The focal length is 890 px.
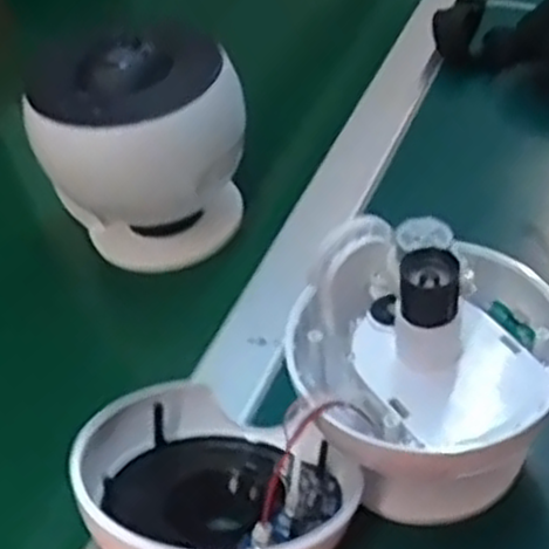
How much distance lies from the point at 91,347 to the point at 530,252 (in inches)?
12.37

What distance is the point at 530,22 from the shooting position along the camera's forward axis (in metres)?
0.626

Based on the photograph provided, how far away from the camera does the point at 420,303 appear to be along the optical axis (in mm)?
346

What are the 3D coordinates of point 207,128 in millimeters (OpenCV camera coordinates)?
(-35, -79, 514)

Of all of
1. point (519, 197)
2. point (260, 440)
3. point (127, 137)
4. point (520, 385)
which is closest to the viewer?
point (520, 385)

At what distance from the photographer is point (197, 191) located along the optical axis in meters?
0.511

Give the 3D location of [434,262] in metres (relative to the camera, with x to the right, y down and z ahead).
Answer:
(0.063, -0.004, 0.348)

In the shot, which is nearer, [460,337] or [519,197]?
[460,337]

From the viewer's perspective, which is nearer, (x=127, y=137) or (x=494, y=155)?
(x=127, y=137)

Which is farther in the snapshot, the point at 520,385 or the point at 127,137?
the point at 127,137

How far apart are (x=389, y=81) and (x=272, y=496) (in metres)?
0.418

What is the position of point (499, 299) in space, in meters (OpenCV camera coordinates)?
(0.104, 0.011, 0.407)

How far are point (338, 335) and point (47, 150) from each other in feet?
0.653

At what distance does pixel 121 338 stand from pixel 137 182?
0.588 feet

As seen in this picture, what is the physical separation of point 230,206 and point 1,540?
28.0cm

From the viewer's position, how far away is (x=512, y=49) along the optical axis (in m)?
0.647

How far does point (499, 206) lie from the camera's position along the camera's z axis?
0.563 metres

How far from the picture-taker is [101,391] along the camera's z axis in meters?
0.639

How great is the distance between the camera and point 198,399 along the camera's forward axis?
0.428 meters

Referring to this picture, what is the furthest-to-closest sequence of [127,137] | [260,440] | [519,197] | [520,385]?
[519,197] → [127,137] → [260,440] → [520,385]

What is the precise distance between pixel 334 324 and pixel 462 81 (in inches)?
12.37

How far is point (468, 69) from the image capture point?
2.182 feet

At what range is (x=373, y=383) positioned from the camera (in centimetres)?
36.5
